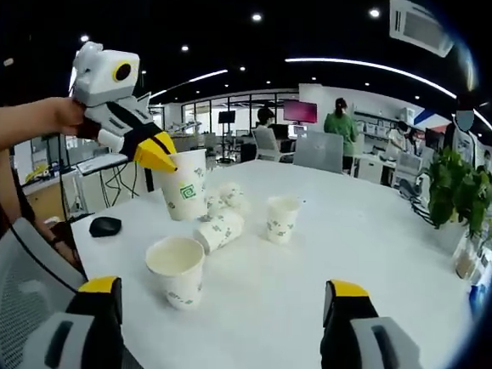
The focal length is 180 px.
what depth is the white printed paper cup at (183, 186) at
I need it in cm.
20.6 centimetres.
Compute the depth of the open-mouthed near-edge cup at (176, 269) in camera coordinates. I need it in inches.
7.3 inches.
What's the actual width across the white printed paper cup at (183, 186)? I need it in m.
0.054 metres.
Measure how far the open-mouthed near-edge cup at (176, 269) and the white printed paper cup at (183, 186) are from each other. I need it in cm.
9.6 centimetres.
